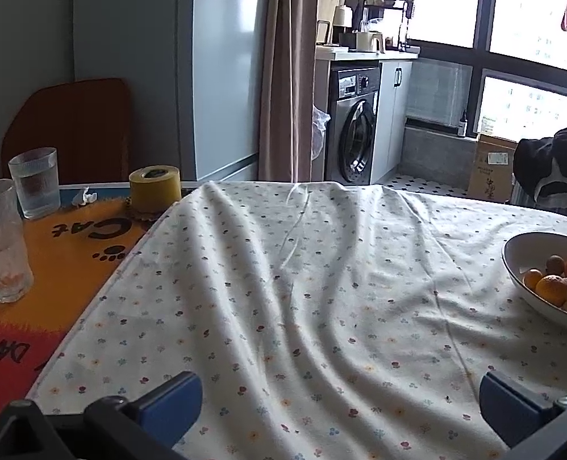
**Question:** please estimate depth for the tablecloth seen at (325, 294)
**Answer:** 42.6 centimetres

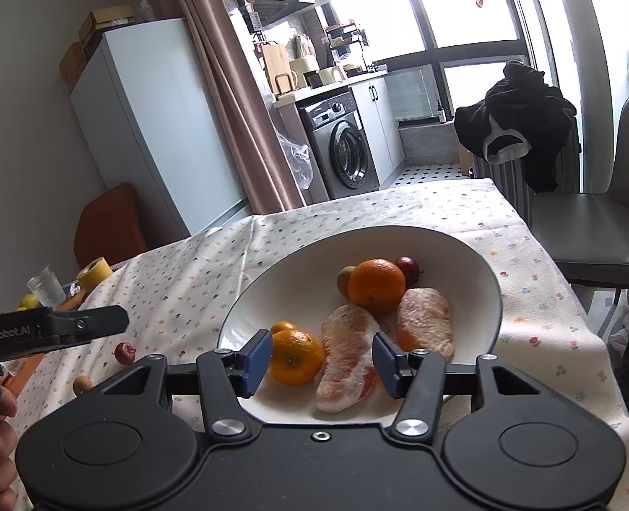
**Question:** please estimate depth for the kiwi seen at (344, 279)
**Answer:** 26.2 centimetres

